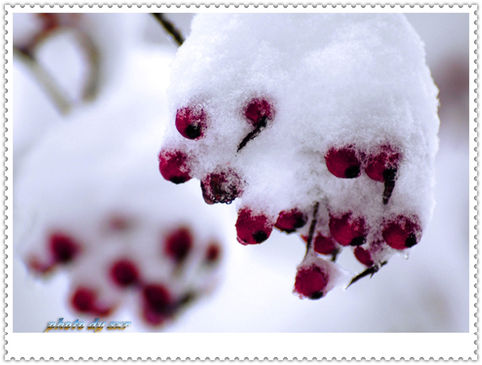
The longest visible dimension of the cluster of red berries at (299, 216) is 2.3 inches.
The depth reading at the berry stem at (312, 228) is 6.0 inches.
